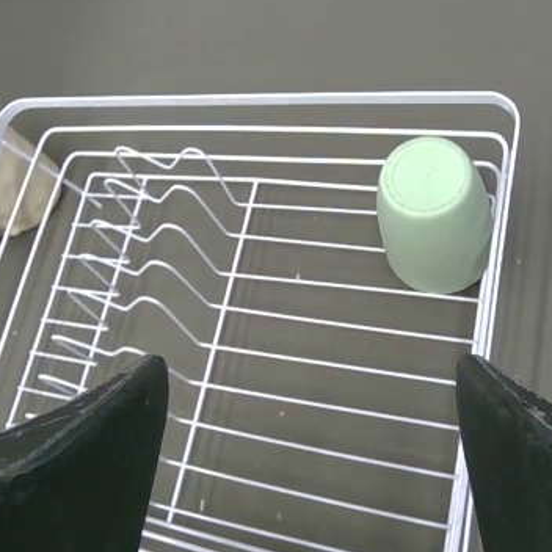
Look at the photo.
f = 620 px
<question>Turn this picture through a half turn: is the mint-green cup then on the right or left of it?</question>
<answer>left</answer>
<question>The mint-green cup never gets reached by a sideways scan starting at the image centre if the scan goes which way, left or right?</question>
<answer>left</answer>
